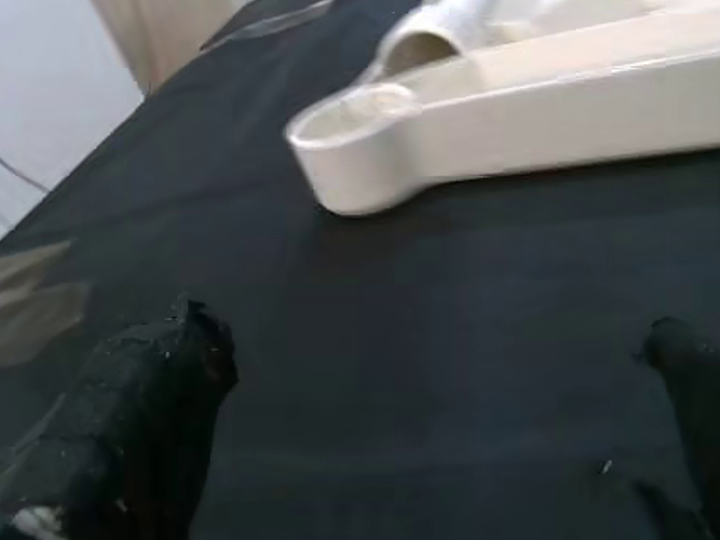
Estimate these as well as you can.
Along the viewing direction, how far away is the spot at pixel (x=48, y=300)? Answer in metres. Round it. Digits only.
0.35

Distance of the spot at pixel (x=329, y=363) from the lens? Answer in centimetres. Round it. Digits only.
22

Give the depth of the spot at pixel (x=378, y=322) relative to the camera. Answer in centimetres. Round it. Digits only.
23

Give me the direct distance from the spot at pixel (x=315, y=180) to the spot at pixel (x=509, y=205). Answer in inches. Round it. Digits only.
3

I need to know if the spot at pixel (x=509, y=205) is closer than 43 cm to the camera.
Yes

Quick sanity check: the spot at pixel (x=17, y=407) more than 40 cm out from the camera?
No

